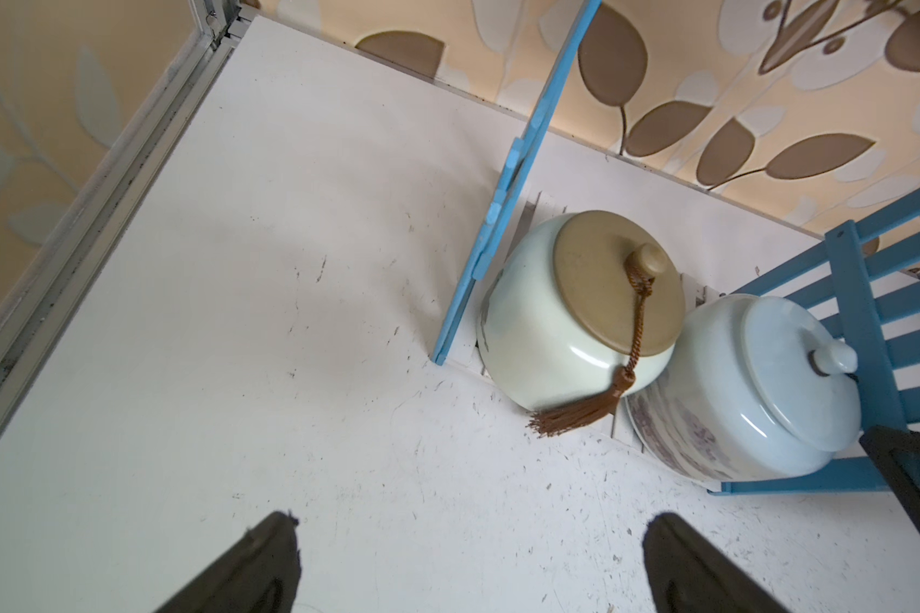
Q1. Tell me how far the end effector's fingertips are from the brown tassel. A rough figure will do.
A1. 17 cm

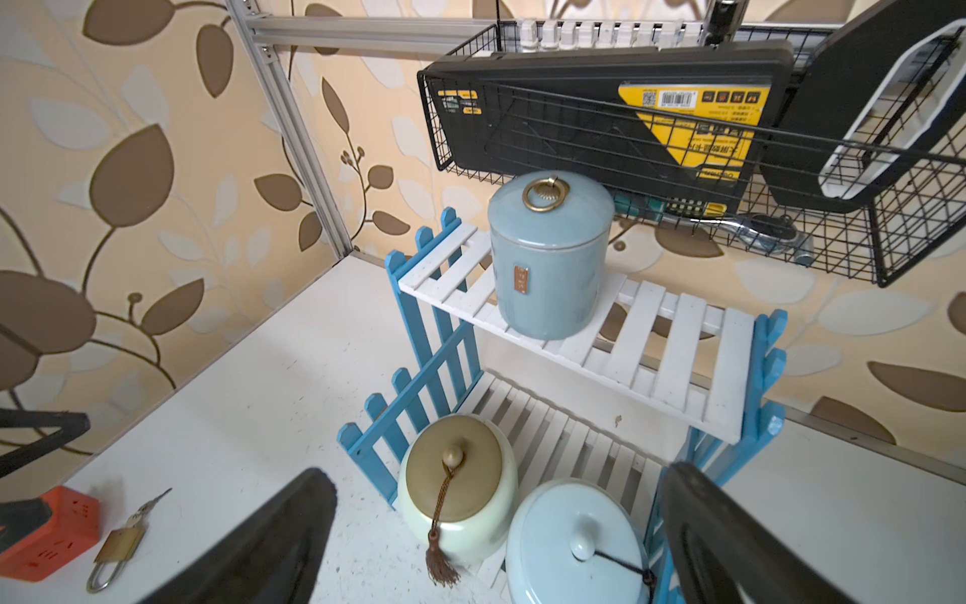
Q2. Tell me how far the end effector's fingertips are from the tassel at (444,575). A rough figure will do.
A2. 32 cm

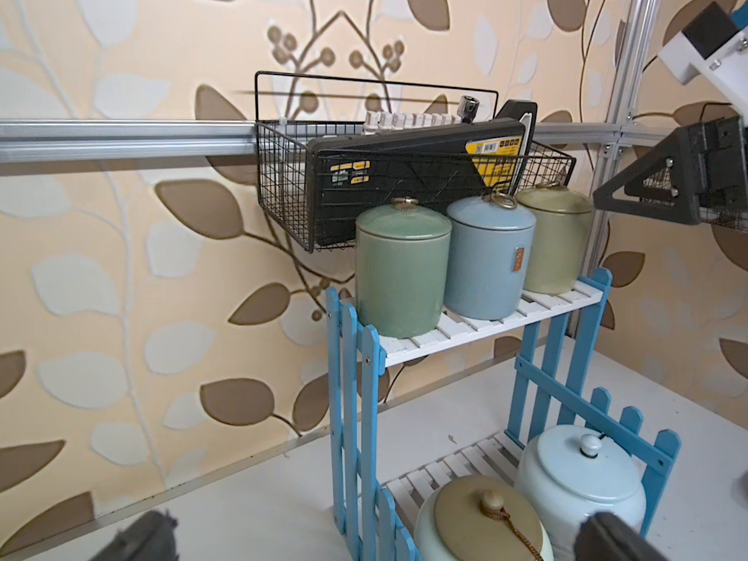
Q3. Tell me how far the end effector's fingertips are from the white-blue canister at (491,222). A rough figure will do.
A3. 29 cm

